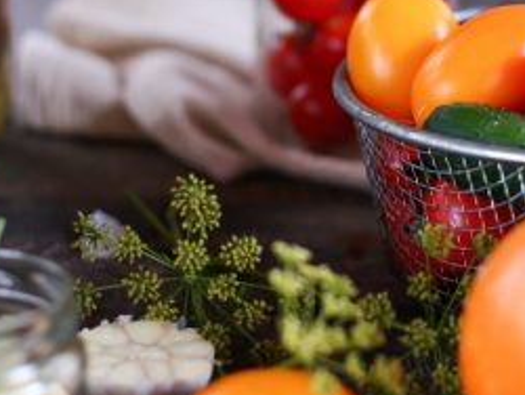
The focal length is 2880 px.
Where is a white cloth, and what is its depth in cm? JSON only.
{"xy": [162, 74], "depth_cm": 137.9}
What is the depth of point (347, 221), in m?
1.263
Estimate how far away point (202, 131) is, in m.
1.353
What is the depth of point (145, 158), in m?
1.356
